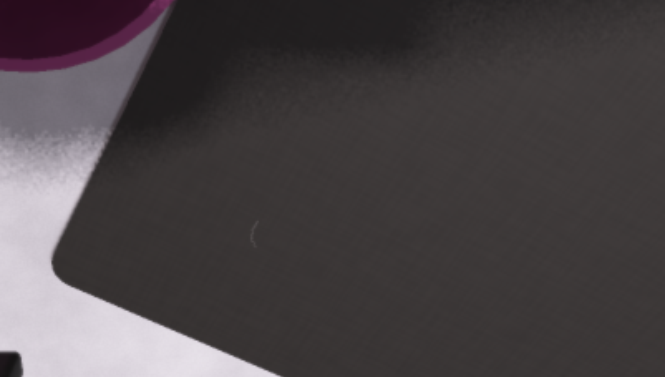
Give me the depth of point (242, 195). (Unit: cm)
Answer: 29 cm or so.
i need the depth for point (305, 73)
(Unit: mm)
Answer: It's about 271 mm away.
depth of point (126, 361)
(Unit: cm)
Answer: Roughly 33 cm.
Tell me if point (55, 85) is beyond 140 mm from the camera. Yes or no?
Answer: yes
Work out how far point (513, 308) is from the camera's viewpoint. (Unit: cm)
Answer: 32 cm or so.
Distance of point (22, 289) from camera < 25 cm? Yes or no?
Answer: no
